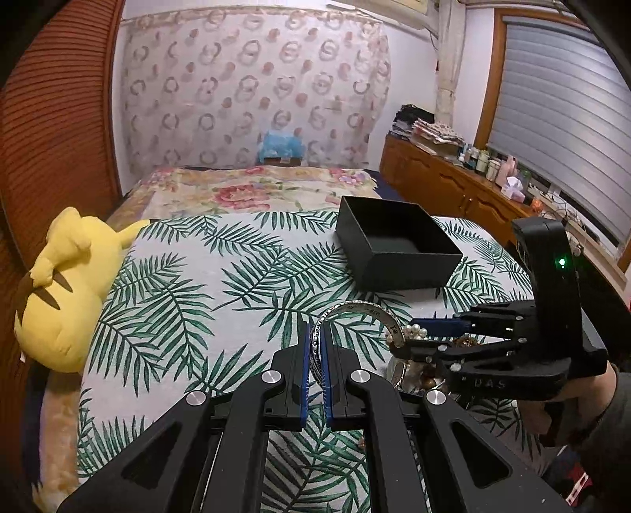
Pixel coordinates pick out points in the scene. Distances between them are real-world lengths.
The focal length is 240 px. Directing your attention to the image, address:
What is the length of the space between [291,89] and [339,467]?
2192mm

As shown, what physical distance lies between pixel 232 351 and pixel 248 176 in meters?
1.234

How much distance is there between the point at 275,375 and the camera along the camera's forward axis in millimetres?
79

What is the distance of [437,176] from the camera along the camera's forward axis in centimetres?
151.3

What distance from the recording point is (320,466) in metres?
0.130

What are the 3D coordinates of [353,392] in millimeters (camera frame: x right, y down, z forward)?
(13, 42, 74)

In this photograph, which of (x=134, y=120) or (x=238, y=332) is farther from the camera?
(x=134, y=120)

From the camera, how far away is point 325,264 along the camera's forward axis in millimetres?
298

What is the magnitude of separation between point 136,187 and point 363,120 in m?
1.873

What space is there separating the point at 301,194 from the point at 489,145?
1.635 meters

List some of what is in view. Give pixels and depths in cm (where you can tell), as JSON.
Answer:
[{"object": "bed", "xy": [252, 190], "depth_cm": 113.0}, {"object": "yellow plush", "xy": [67, 284]}, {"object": "leaf-print cloth", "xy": [221, 276], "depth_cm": 25.7}]

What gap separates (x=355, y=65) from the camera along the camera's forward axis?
4.946 ft

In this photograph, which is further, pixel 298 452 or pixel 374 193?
pixel 374 193

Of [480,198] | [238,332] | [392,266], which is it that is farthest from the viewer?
[480,198]

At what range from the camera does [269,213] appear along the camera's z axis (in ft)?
1.224

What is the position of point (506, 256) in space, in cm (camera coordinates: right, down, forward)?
(39.6, -2.6, 38.8)

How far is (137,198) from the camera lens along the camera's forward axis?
875 mm

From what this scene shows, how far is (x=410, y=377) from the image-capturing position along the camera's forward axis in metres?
0.156
